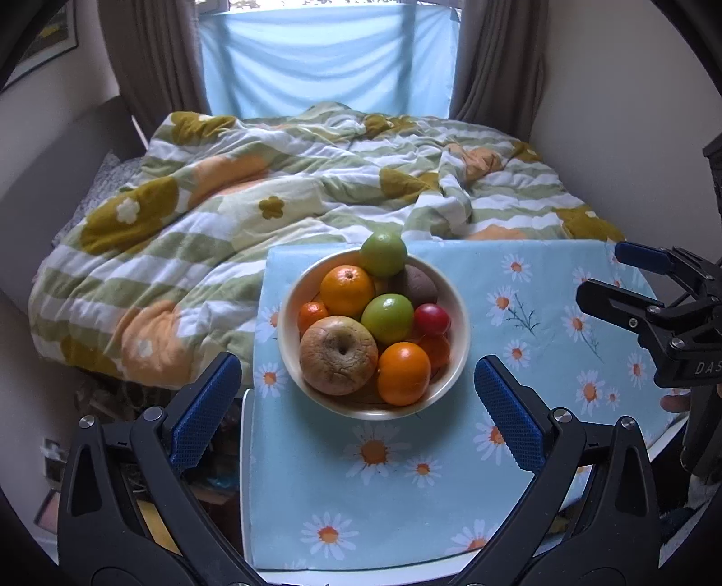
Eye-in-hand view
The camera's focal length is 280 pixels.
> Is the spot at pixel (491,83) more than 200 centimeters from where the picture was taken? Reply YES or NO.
NO
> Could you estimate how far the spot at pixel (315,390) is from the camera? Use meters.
0.235 meters
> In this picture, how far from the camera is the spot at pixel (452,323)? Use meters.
0.294 meters
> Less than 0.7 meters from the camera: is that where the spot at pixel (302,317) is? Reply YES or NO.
YES
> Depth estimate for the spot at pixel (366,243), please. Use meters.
0.300 meters
